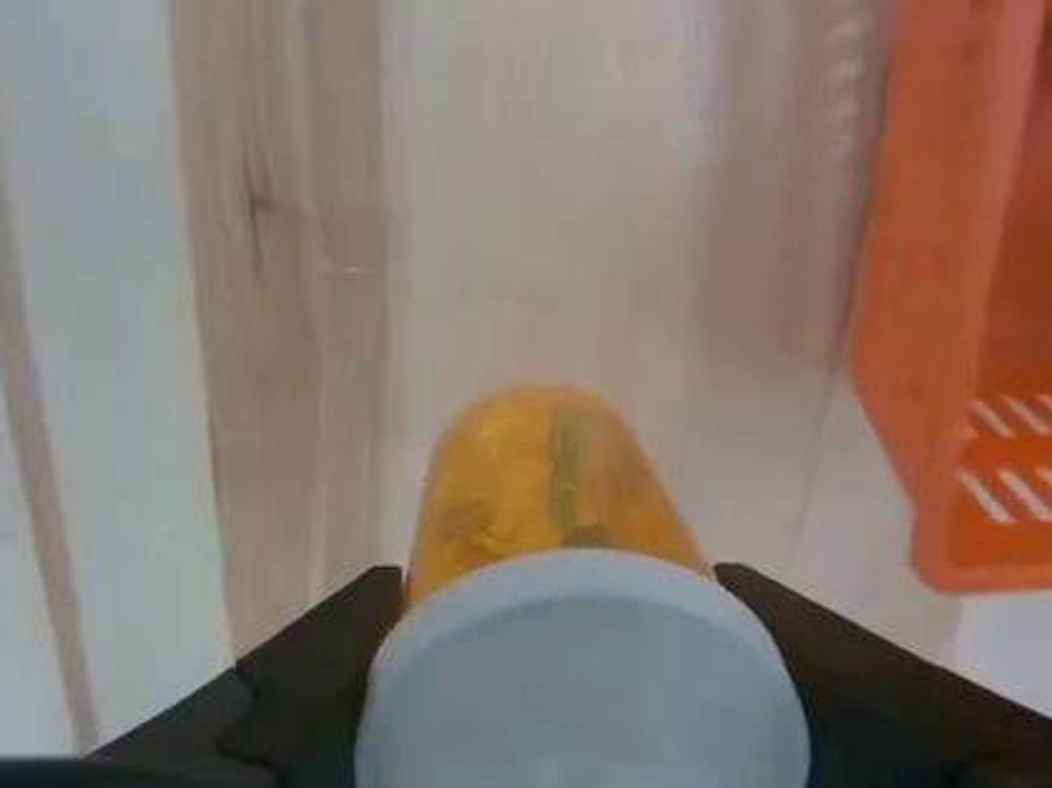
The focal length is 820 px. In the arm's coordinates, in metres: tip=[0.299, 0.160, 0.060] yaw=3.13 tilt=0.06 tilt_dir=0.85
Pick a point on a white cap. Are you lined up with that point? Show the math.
White cap: pixel (586, 749)
Where the gripper would land: (559, 593)
Gap right in the picture ≈ 0.000 m
Gap up in the picture ≈ 0.008 m, ignoring height (the point only appears below the landing spot because of the viewpoint)
Picture right, in the arm's axes = (cos(yaw), sin(yaw)) = (cos(3.13), sin(3.13)) = (-1.000, 0.012)
Picture up, in the arm's axes = (-sin(yaw), cos(yaw)) = (-0.012, -1.000)
Move = gap right × picture right + gap up × picture up = 0.000 × (-1.000, 0.012) + 0.008 × (-0.012, -1.000) = (0.000, -0.008) m
Goal = tip + move = (0.299, 0.160) + (0.000, -0.008) = (0.299, 0.152) m
Distance to move = √(0.000² + (-0.008)²) = 0.008 m
Lined up (within 0.02 m)? 0.008 < 0.02, so yes
